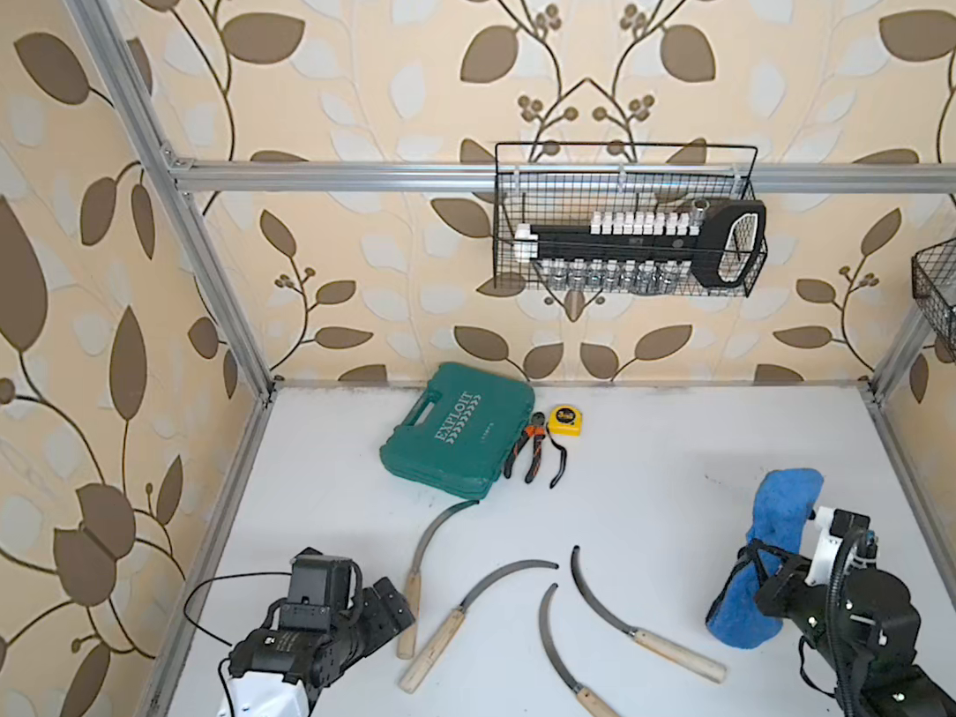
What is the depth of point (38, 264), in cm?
72.2
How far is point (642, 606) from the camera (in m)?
0.936
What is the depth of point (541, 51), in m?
0.825
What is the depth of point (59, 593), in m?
0.757
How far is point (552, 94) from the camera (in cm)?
86.4
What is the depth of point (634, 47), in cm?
82.2
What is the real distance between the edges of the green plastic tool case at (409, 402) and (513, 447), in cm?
21.6
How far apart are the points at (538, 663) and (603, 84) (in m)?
0.783
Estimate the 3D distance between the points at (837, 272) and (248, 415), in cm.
108.9
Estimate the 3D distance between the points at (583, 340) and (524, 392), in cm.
14.9
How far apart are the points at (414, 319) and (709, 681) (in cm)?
76.0
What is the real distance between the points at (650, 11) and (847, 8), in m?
0.239
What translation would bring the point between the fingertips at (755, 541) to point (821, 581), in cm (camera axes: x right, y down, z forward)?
4.1, 3.1, -9.6
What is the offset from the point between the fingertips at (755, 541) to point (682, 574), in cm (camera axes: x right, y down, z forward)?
-5.8, 7.0, 15.0
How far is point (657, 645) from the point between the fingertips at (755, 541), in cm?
20.6
